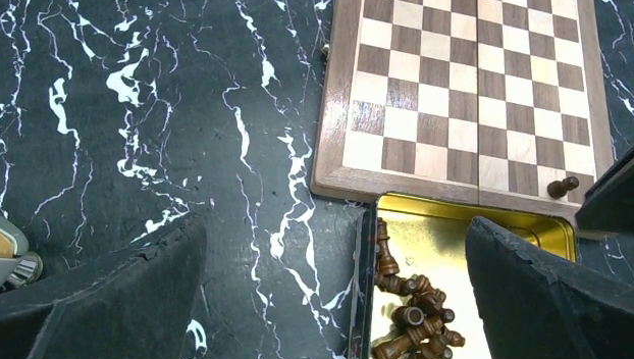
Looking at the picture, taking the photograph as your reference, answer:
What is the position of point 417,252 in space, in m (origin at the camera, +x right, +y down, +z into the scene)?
(0.086, 0.062, 0.372)

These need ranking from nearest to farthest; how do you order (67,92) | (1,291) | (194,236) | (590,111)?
1. (194,236)
2. (1,291)
3. (67,92)
4. (590,111)

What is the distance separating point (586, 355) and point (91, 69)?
1.370 ft

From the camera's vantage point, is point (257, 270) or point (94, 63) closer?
point (257, 270)

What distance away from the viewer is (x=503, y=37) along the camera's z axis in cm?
43.6

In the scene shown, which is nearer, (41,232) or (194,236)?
(194,236)

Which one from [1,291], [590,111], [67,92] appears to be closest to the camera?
[1,291]

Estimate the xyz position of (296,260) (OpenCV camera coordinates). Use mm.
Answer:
(-16, 66, 361)

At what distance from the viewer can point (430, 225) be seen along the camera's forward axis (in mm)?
381

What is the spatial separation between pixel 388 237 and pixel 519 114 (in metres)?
0.178

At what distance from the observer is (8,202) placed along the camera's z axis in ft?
1.134

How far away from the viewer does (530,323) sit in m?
0.097

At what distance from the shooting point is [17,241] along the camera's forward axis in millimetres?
249

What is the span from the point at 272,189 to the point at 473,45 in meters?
0.244

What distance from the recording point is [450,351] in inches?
12.90

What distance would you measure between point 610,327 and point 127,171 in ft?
1.181

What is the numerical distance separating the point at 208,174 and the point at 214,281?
88mm

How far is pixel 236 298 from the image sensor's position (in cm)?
34.5

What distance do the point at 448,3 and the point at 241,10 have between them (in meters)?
0.210

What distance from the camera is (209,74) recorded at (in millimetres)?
404

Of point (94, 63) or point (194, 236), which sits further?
point (94, 63)

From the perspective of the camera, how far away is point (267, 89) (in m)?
0.408

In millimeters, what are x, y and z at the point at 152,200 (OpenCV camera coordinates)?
(-131, 17, 361)
